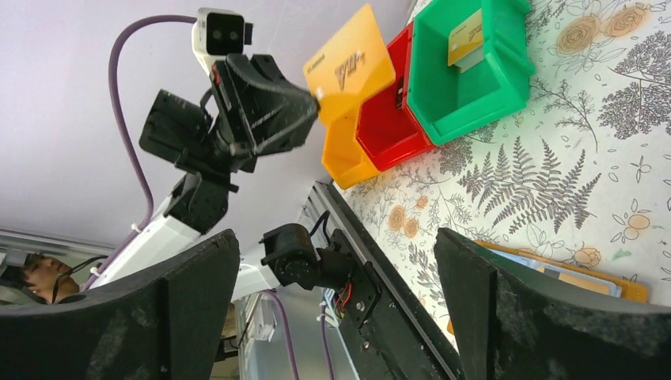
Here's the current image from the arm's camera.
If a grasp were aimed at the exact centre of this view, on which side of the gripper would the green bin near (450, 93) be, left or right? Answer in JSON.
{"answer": "right"}
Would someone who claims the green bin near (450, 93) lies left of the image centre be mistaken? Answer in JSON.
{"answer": "yes"}
